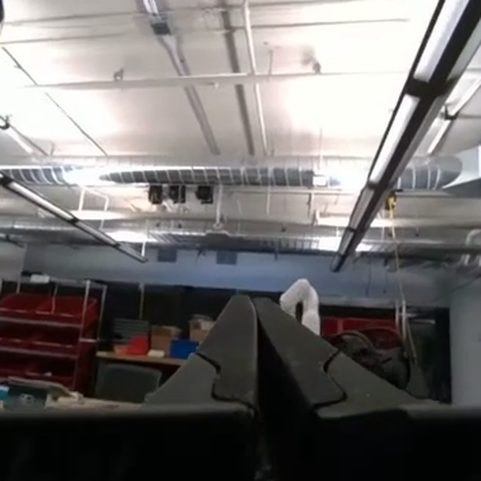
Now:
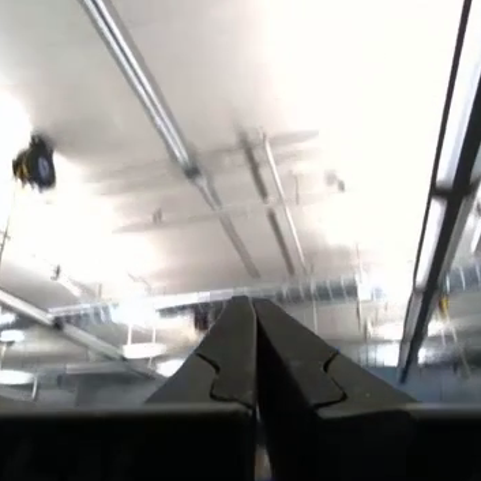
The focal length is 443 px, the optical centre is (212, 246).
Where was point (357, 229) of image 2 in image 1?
[324, 117]
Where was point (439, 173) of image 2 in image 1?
[420, 63]
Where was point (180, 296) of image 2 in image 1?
[136, 164]
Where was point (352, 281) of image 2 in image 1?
[309, 168]
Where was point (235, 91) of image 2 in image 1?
out of view
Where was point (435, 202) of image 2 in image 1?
[408, 98]
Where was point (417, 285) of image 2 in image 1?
[371, 180]
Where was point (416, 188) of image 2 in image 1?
[389, 81]
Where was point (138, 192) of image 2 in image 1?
[99, 44]
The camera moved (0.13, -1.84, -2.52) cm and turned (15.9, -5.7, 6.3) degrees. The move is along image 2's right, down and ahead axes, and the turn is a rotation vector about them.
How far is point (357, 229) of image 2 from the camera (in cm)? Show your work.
Same point in image 1: (324, 117)
Lens distortion: small
Corrected for the turn = (324, 117) rotated by (-15.9, 5.7, -6.3) degrees = (358, 228)
Shift in x = 358 - 357 = 1 px, too small to triangulate
Depth by eye ≈ 381.0 cm
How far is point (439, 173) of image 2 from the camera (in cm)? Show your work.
Same point in image 1: (420, 63)
Lens distortion: small
Corrected for the turn = (420, 63) rotated by (-15.9, 5.7, -6.3) degrees = (443, 167)
Shift in y = 167 - 173 = -6 px, too small to triangulate
Depth by eye ≈ 202.1 cm
